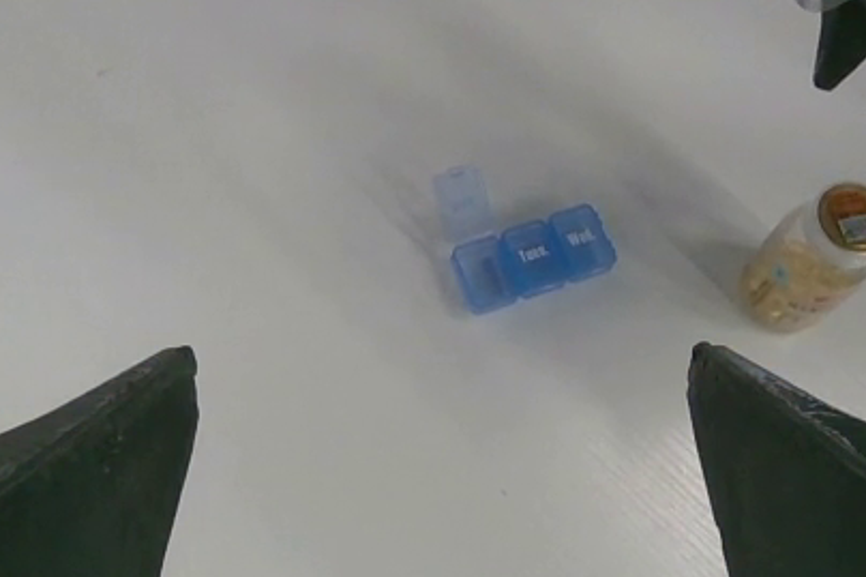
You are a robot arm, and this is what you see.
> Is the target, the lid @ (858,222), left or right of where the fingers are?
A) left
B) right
B
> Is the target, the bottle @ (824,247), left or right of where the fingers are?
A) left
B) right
B
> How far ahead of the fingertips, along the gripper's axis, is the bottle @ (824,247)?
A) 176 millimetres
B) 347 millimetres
A
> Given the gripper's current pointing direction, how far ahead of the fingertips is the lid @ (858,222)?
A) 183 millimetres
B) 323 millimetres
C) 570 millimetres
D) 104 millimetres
A
